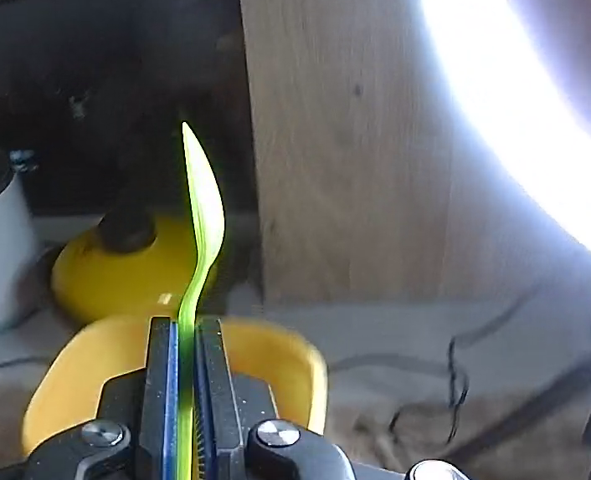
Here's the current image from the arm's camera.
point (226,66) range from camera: 0.510 metres
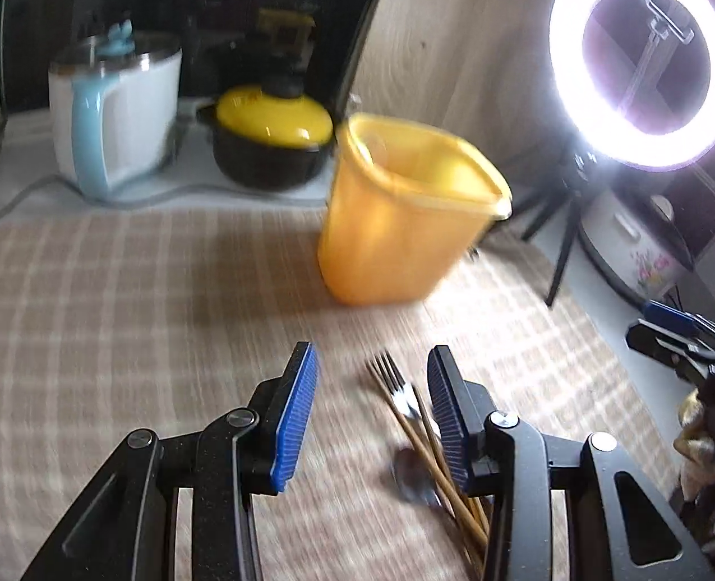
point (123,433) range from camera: 0.184 metres
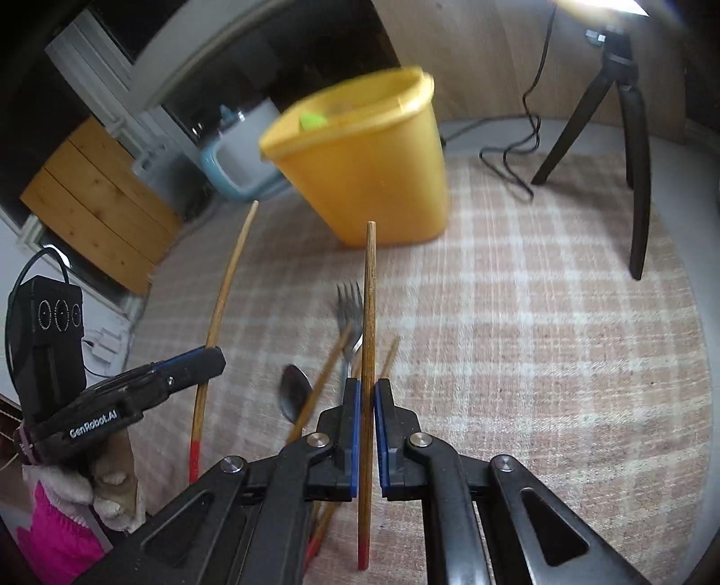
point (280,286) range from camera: 0.307 metres
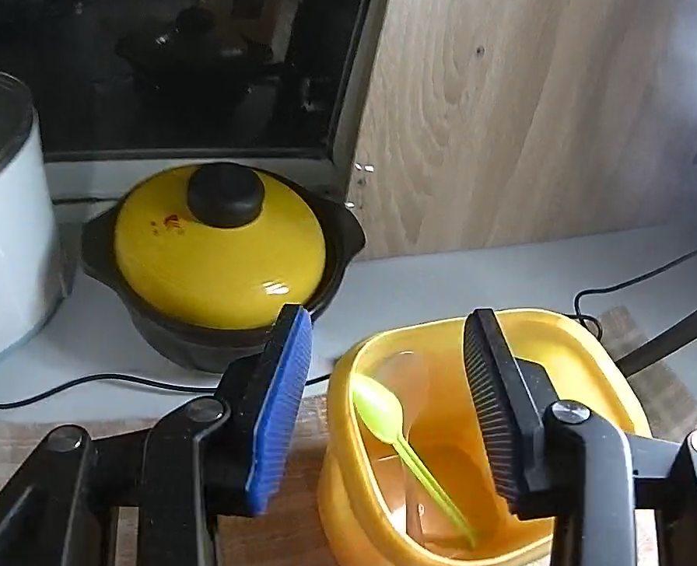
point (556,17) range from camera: 0.339 metres
